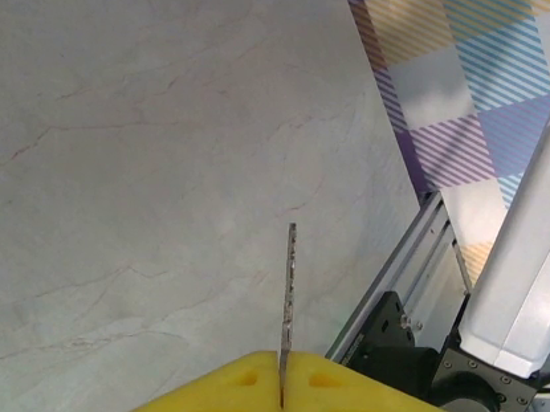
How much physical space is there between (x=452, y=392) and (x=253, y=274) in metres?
0.162

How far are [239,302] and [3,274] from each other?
0.160 meters

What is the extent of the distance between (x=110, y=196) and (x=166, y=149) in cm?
5.3

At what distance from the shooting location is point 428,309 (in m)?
0.602

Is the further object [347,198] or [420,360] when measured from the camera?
[347,198]

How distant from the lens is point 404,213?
23.32 inches

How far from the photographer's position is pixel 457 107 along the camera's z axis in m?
0.633

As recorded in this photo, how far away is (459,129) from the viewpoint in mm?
644

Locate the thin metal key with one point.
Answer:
(288,290)

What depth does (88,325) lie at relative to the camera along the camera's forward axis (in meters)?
0.270

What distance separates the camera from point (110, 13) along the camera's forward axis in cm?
30.8

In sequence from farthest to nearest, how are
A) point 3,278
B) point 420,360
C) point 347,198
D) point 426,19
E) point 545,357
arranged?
1. point 426,19
2. point 347,198
3. point 420,360
4. point 545,357
5. point 3,278

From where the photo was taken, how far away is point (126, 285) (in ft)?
0.956

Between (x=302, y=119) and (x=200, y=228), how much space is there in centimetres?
16.3

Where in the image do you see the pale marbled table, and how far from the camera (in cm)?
[62, 131], 27.4 cm

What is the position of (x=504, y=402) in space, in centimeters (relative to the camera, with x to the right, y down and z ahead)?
(15.6, 13.3, 35.5)

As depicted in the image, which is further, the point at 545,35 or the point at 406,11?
the point at 406,11

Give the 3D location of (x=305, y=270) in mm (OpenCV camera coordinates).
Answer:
(25, 53, 427)

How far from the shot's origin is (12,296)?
24.2 centimetres
